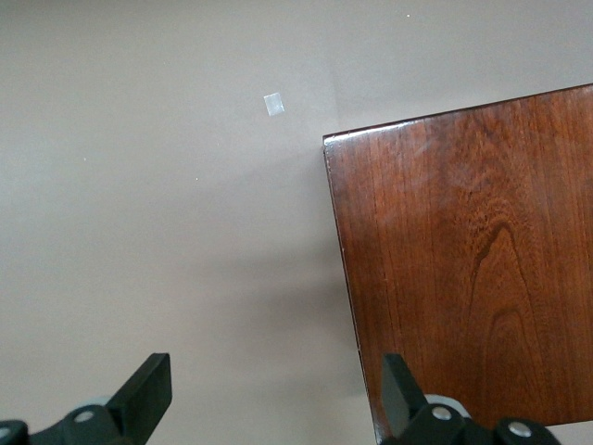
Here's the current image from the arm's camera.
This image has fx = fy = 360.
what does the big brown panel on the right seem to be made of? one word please wood
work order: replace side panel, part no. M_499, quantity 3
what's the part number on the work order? part no. M_499
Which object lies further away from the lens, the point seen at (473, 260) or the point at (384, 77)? The point at (384, 77)
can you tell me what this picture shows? a glossy reddish-brown panel with a visible grain sits at the right against a plain grey surface, with a small pale square near it and two black gripper fingers at the bottom edge.
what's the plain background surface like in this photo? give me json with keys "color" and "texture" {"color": "light grey", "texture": "smooth"}
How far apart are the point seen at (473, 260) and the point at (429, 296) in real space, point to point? 0.055 meters
